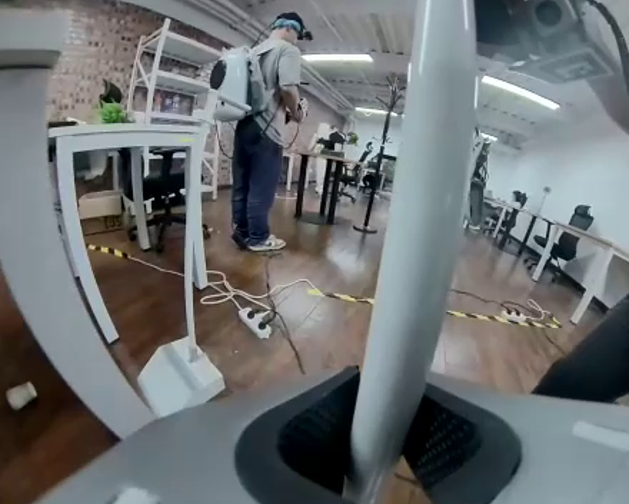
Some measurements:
measured depth of the spot at <322, 289> = 4.1 feet
measured depth of the spot at <322, 96> = 16.4 feet
sensor-to-spot at <215, 162> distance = 9.2 feet
the spot at <551, 178> vs the spot at <250, 354> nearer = the spot at <250, 354>
closest to lens, the spot at <513, 235> or the spot at <549, 282> = the spot at <549, 282>
line length the spot at <513, 235> to the spot at <551, 178> = 4.8 feet
